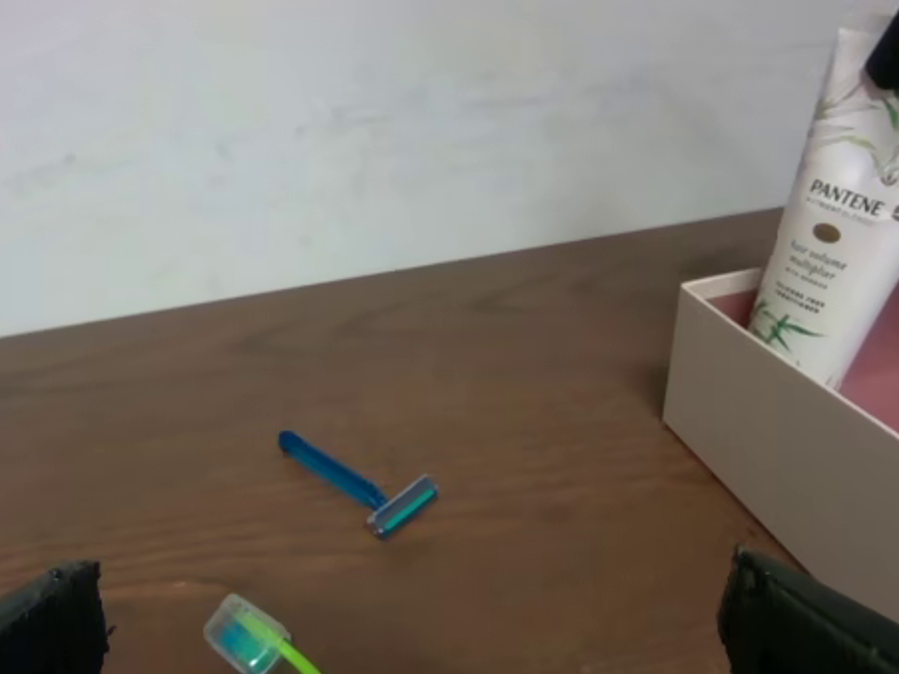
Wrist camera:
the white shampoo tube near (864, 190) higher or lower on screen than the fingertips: higher
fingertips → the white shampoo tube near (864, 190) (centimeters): 27
